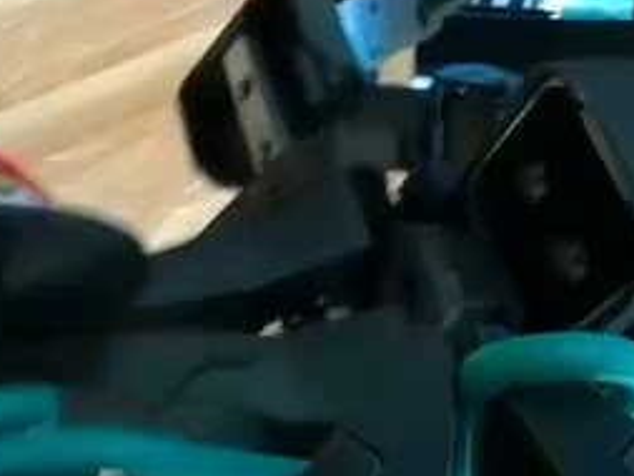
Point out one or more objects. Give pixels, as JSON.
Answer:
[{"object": "green cord", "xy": [557, 369]}]

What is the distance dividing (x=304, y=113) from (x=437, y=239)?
0.051 meters

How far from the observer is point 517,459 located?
0.243 ft

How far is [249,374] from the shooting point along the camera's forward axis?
14.4 cm

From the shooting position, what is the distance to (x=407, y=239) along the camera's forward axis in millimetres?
173

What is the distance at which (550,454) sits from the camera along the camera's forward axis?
0.066 meters

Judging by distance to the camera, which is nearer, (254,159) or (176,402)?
(176,402)

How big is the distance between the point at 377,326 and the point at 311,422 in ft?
0.074

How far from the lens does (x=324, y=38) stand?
0.194 metres

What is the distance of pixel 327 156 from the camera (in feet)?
0.569

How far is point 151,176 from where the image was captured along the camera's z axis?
0.411 metres

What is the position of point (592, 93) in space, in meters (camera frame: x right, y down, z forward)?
(0.050, -0.026, 0.144)

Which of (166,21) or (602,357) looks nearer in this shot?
(602,357)

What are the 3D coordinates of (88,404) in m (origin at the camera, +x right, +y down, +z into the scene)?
(-0.036, 0.026, 0.131)

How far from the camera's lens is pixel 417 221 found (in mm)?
178

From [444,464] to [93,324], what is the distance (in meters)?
0.086

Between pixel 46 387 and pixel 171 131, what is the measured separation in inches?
11.89

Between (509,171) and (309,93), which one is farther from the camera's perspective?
(309,93)
